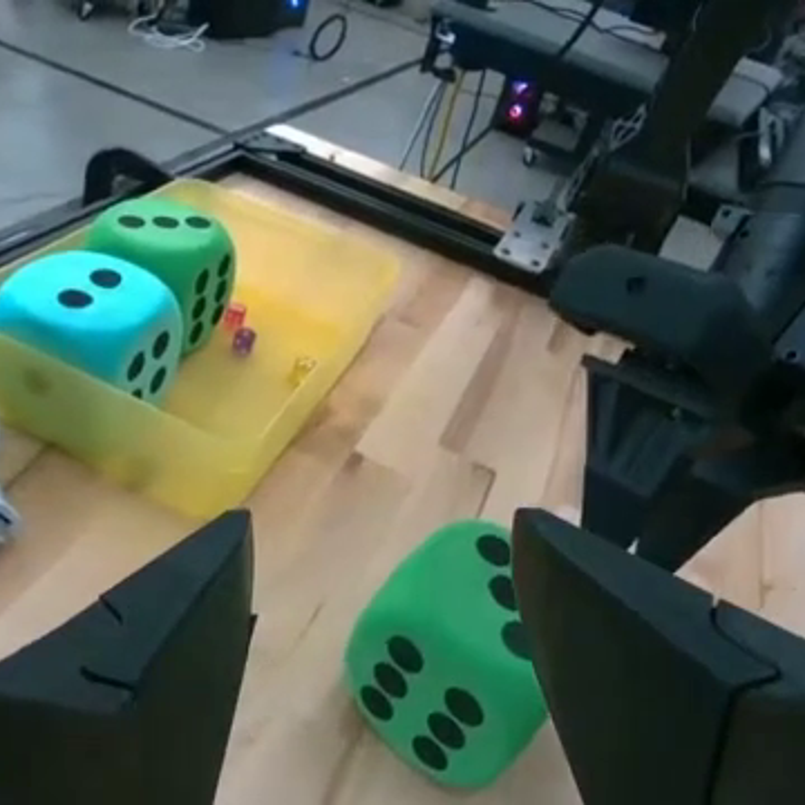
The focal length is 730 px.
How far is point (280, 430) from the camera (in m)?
0.395
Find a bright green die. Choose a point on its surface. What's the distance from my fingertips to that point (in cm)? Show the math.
Where the fingertips would meet: pixel (391, 536), depth ≈ 11.0 cm
Bright green die: pixel (171, 238), depth ≈ 44.6 cm
Forward = object depth - fingertip depth = 44.6 - 11.0 = 33.6 cm
Right of the fingertips ≈ -10.4 cm
Down from the fingertips ≈ -12.5 cm
Straight-line distance = sqrt(forward^2 + right^2 + down^2) = sqrt(33.6^2 + (-10.4)^2 + (-12.5)^2) = 37.3 cm
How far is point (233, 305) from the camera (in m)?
0.530
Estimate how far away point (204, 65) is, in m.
3.942
